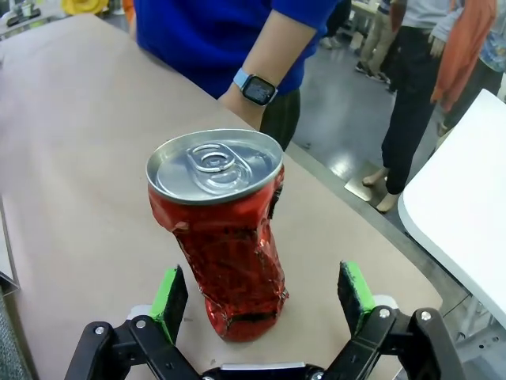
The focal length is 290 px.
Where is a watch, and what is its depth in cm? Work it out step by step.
Pixel: (258, 88)
Edges: (247, 99), (259, 77)
Size in pixels = √((259 - 247)² + (99 - 77)²) = 25 px
Actual size ≈ 3.3 cm
Distance from the camera = focal length · actual size / size in pixels = 290 · 3.3 / 25 = 38.3 cm
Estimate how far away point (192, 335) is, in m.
0.167
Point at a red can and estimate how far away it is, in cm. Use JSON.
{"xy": [227, 237], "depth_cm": 10.6}
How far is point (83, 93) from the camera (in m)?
0.349
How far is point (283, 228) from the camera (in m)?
0.235
